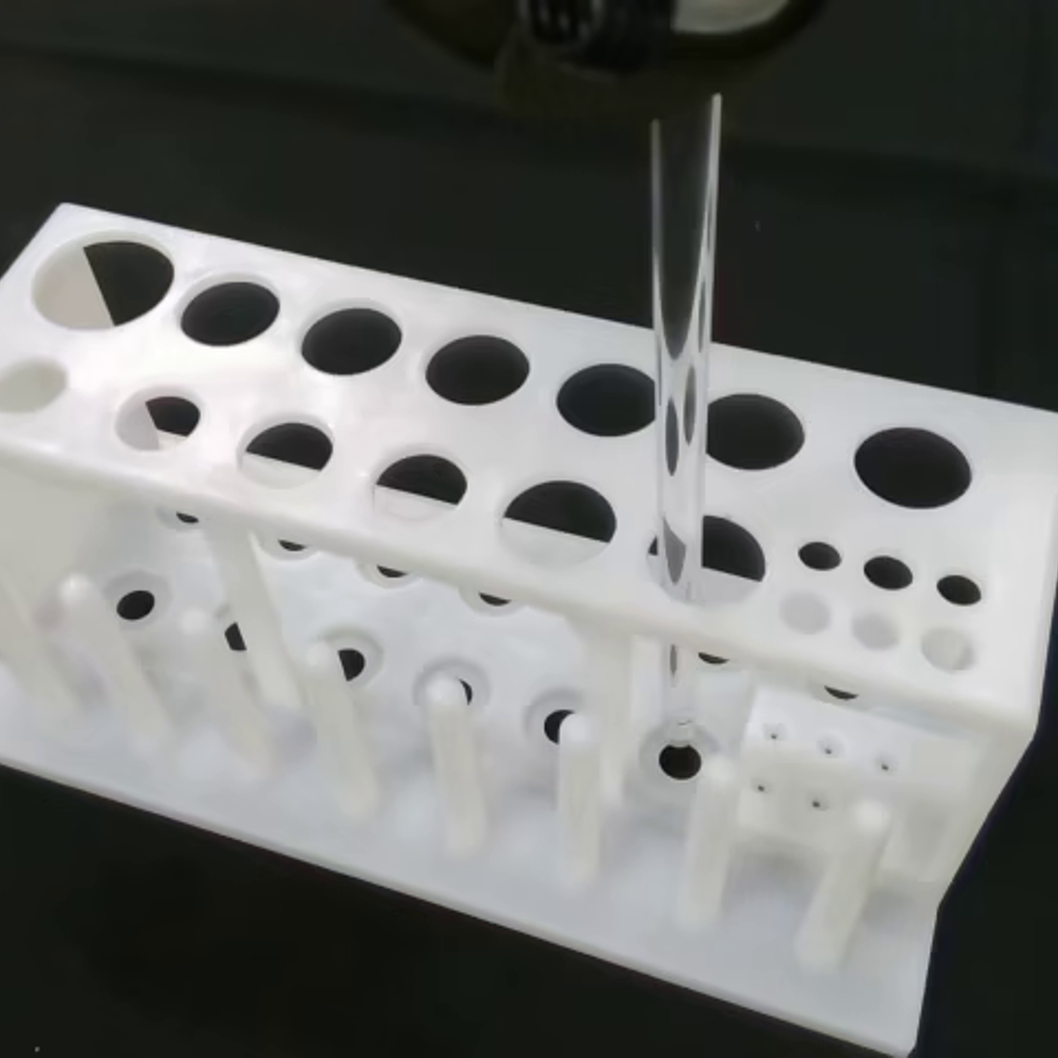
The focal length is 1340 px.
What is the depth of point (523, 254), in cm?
42.7
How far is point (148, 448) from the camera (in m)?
0.28
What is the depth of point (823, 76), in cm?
47.2
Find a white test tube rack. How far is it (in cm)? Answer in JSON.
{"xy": [1012, 499], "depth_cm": 25.2}
